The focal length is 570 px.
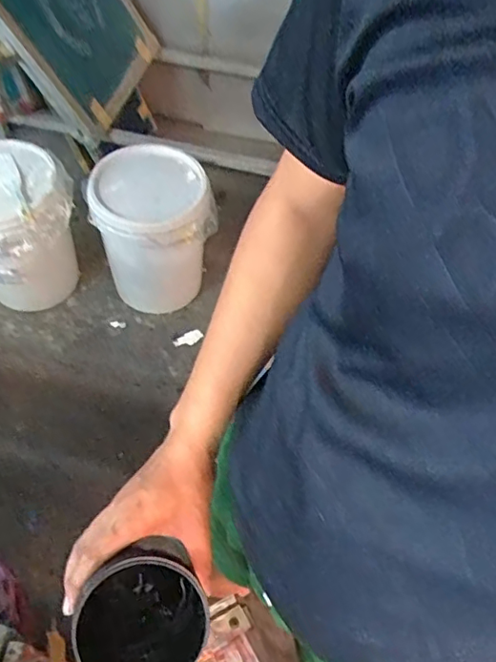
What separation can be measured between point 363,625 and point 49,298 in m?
1.455

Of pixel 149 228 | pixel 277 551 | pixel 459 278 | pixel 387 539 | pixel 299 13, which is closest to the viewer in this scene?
pixel 459 278

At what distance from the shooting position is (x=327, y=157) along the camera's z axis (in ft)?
1.220

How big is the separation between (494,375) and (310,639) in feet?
0.832

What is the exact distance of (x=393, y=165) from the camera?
0.235 m

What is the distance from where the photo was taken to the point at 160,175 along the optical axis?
4.692 ft

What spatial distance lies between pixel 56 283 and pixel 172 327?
345mm

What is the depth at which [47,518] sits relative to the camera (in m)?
1.318

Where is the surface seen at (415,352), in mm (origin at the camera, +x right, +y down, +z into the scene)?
(73, 10, 253)

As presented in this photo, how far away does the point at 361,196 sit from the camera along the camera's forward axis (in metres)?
0.254

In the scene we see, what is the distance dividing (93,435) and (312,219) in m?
1.195

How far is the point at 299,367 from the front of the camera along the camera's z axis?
1.178 feet

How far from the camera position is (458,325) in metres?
0.230

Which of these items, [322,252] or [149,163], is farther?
[149,163]

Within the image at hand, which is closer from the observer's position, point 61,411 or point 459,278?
point 459,278

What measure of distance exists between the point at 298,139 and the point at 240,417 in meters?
0.243

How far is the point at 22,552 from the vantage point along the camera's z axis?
1.244 metres

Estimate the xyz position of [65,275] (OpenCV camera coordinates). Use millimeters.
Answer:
(-508, -155, 1590)

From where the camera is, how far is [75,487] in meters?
1.383

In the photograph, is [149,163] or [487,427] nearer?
[487,427]

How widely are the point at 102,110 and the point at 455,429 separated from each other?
159.0 centimetres

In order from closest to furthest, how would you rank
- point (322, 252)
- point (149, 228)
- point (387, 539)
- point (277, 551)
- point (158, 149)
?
1. point (387, 539)
2. point (277, 551)
3. point (322, 252)
4. point (149, 228)
5. point (158, 149)

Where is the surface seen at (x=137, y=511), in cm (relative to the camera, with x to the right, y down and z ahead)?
(-9.1, 14.9, 46.3)
